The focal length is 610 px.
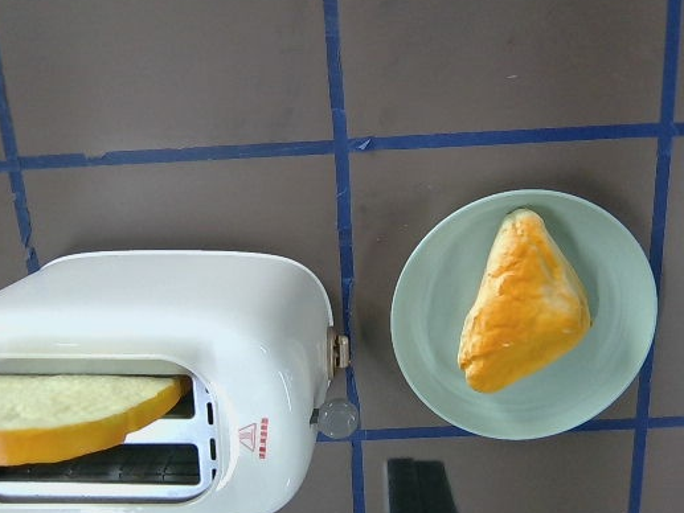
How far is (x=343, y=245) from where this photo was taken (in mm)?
474

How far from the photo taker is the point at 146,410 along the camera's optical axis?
0.300 meters

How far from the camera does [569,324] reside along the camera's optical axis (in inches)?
16.79

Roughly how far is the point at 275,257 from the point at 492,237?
165 millimetres

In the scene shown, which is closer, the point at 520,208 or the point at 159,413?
the point at 159,413

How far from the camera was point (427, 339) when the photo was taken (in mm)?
482

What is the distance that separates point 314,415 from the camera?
1.146ft

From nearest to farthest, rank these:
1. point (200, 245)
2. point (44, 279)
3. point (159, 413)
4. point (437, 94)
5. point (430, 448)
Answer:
point (159, 413) < point (44, 279) < point (437, 94) < point (200, 245) < point (430, 448)

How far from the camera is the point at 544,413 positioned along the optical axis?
0.479m

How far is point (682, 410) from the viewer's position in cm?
49.0

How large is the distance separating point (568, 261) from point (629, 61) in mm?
150

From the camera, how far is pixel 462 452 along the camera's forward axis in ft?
1.675

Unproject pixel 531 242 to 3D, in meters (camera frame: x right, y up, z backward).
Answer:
(0.134, 0.010, -0.427)

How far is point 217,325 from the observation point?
12.99 inches

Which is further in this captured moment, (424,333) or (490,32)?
(424,333)

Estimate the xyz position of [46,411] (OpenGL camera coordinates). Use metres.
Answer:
(-0.131, -0.069, -0.277)

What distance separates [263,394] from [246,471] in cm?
4.8

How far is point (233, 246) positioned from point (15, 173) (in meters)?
0.171

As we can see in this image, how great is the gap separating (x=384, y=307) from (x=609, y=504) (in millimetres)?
267

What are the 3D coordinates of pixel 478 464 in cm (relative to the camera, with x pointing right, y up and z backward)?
(11.6, -17.8, -51.3)

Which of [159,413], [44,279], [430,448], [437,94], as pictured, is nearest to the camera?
[159,413]

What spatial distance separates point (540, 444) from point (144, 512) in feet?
1.049

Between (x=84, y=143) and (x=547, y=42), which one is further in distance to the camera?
(x=84, y=143)
